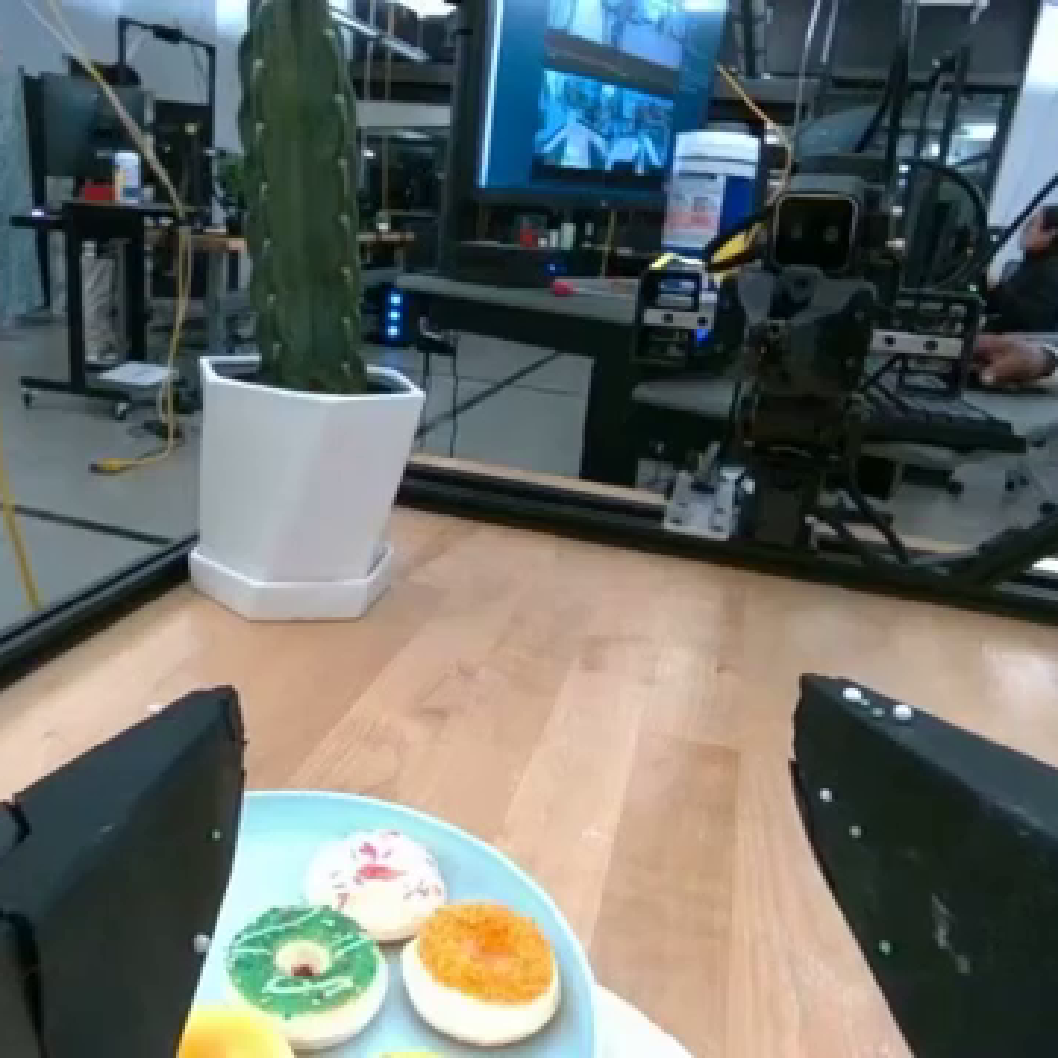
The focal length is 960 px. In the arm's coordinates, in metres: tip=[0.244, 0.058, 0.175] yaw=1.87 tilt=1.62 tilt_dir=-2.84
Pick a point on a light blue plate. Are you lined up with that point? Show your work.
Light blue plate: at (292, 821)
Spot straight below the gripper: below the picture
Gap right in the picture ≈ -0.046 m
Gap up in the picture ≈ 0.217 m
Picture right, in the arm's axes = (cos(yaw), sin(yaw)) = (cos(1.87), sin(1.87)) = (-0.295, 0.956)
Picture up, in the arm's axes = (-sin(yaw), cos(yaw)) = (-0.956, -0.295)
Move = gap right · picture right + gap up · picture up = -0.046 · (-0.295, 0.956) + 0.217 · (-0.956, -0.295) = (-0.194, -0.108) m
Target = tip + move = (0.244, 0.058) + (-0.194, -0.108) = (0.050, -0.050) m
Length of the move = √((-0.194)² + (-0.108)²) = 0.222 m
Lined up (within 0.02 m)? 0.222 ≥ 0.02, so no
